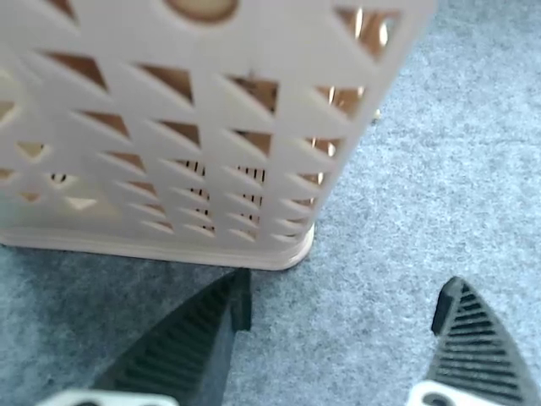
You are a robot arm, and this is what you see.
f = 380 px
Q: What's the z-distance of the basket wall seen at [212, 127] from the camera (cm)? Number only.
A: 8.6
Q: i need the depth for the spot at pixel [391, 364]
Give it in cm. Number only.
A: 16.3
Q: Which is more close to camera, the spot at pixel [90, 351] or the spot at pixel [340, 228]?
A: spot at pixel [90, 351]
